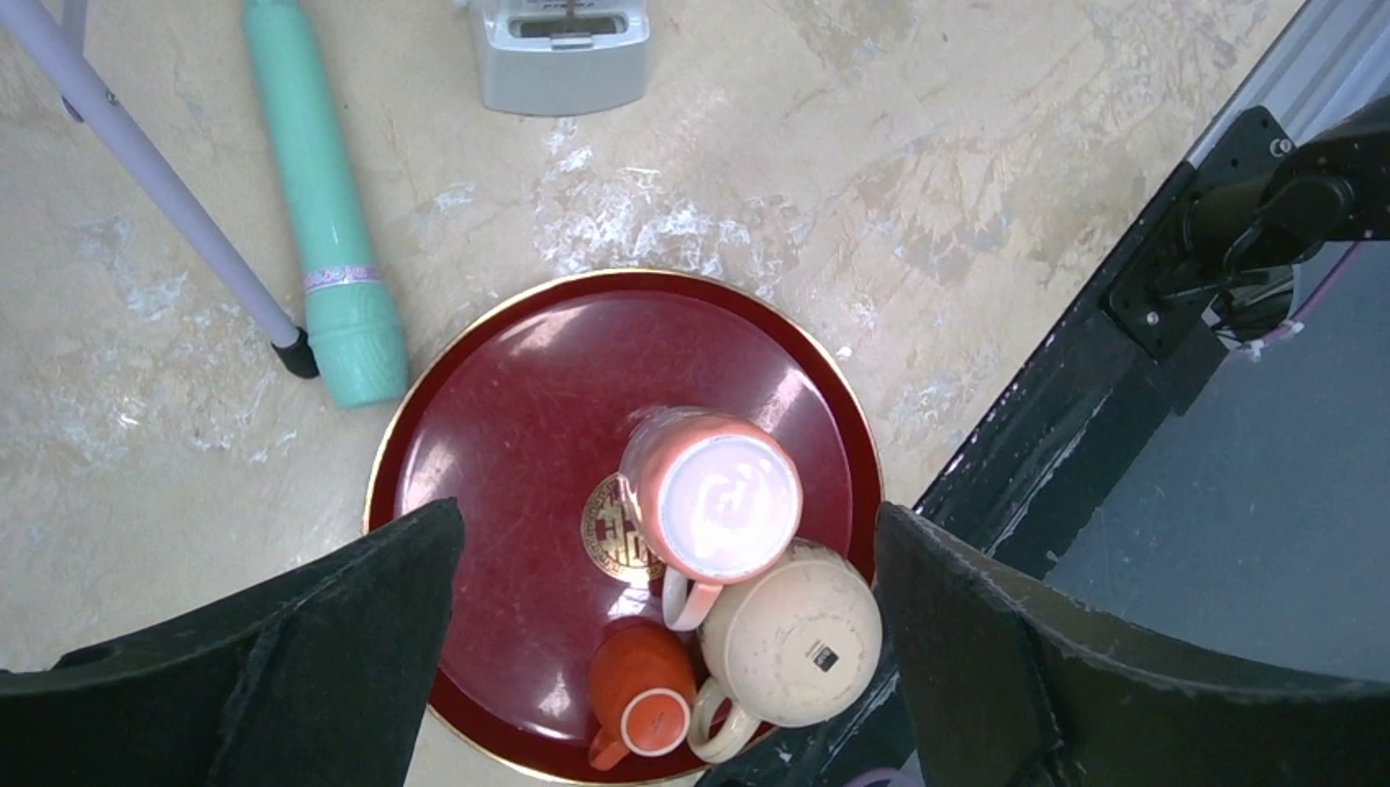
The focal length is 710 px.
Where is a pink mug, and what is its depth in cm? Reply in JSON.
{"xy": [707, 471], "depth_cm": 34.0}
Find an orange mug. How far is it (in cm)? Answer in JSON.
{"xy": [640, 668], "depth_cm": 39.0}
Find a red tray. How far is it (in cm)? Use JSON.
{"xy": [620, 343], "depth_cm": 41.7}
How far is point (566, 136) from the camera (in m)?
0.407
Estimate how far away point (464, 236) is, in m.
0.396
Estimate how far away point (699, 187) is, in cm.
42.8
